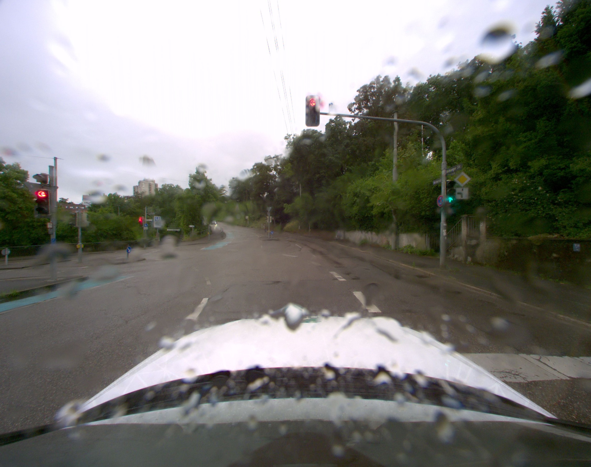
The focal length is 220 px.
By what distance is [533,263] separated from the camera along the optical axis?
22.1 ft

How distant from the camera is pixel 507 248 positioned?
7581mm

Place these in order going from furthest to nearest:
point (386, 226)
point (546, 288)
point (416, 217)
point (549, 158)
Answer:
point (386, 226), point (416, 217), point (549, 158), point (546, 288)

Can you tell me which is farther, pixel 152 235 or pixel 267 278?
pixel 152 235

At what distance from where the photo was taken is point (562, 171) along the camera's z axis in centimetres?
628

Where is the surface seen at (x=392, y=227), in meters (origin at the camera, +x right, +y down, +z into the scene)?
(6.63, -0.36, 15.88)

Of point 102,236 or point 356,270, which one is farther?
point 102,236

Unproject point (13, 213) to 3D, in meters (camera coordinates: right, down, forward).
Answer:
(-26.41, -1.74, 20.41)

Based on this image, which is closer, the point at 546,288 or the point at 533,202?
the point at 546,288

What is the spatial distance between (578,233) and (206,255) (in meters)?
16.2

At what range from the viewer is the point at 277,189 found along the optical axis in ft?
195

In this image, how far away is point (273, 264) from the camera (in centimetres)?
1009

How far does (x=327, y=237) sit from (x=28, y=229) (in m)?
31.3

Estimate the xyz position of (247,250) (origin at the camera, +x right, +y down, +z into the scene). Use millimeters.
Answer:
(-3930, 1402, 16800)

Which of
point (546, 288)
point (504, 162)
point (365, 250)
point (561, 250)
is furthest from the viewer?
point (365, 250)

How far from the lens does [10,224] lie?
20.8m

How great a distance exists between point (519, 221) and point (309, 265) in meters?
7.40

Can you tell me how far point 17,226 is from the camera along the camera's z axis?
2147cm

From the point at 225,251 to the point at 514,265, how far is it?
631 inches

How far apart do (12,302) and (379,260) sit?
12509 mm

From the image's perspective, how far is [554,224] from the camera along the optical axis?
644cm

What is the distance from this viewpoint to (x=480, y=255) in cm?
867

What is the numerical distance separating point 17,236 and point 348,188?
3172 cm
